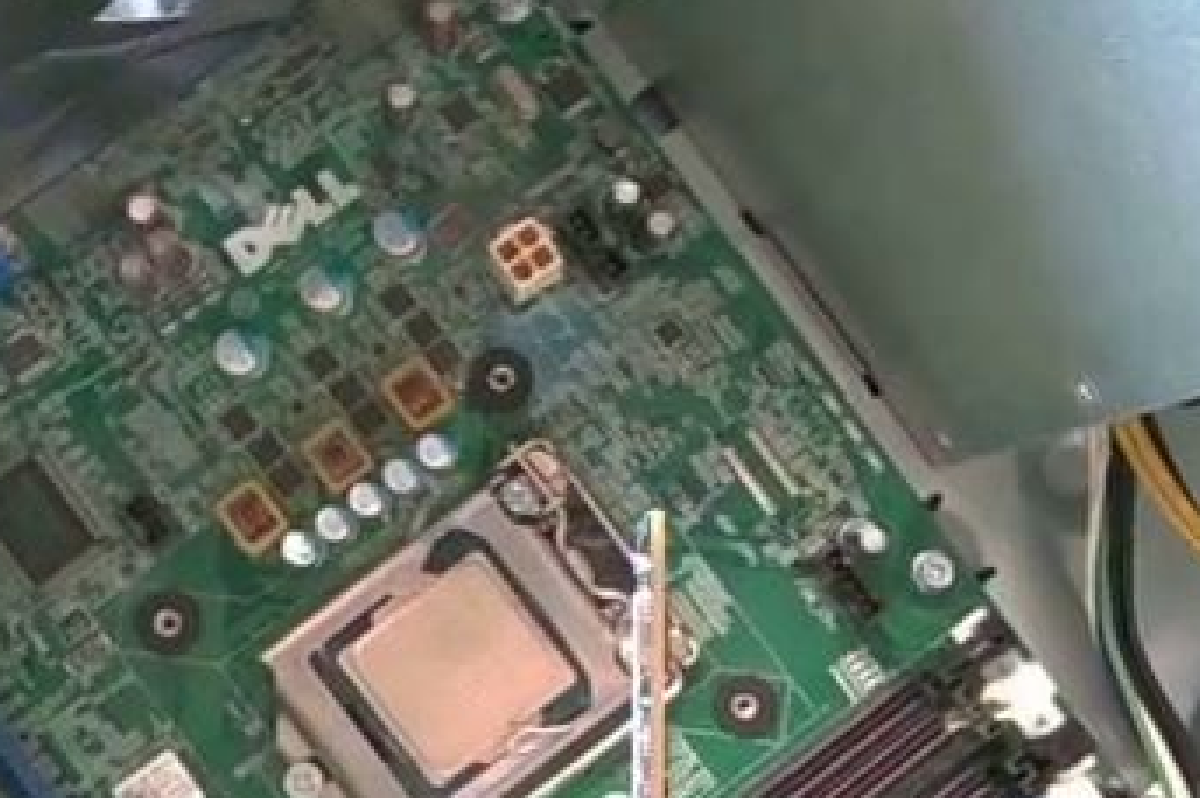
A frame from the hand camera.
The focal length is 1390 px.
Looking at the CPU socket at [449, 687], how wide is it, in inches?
2.6 in
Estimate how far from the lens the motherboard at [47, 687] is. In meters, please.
0.249 m
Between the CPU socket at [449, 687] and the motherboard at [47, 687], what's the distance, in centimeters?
7.3 cm
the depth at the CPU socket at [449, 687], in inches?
9.8 in
